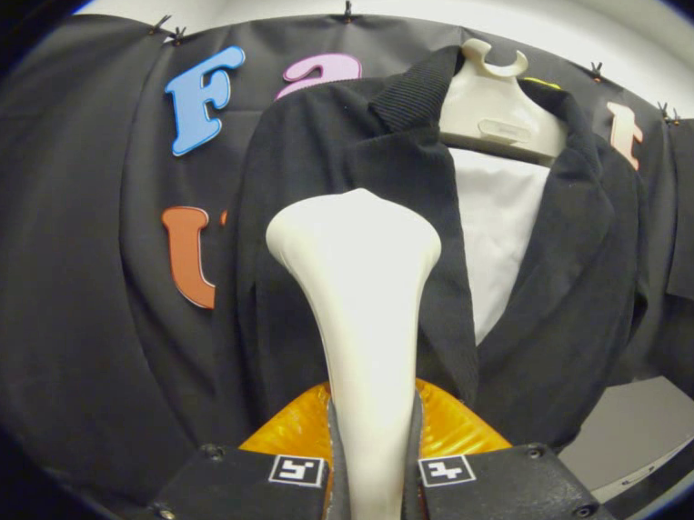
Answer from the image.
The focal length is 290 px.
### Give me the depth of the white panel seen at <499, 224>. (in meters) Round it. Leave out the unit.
0.19

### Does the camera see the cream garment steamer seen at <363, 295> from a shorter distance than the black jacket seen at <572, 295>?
yes

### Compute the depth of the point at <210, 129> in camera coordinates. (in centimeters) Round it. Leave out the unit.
64

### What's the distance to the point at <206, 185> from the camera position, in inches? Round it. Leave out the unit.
26

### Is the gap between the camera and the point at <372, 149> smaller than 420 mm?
yes

